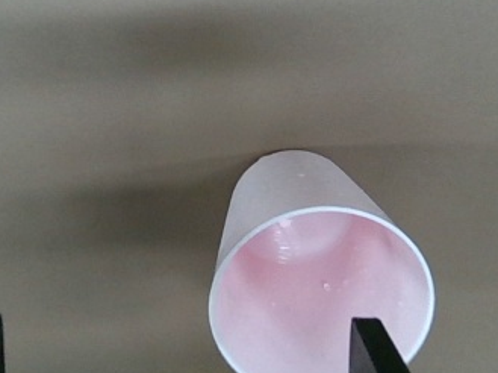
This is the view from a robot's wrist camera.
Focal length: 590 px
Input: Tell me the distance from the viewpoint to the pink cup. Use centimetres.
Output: Approximately 27.8 cm
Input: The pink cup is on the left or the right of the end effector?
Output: Right
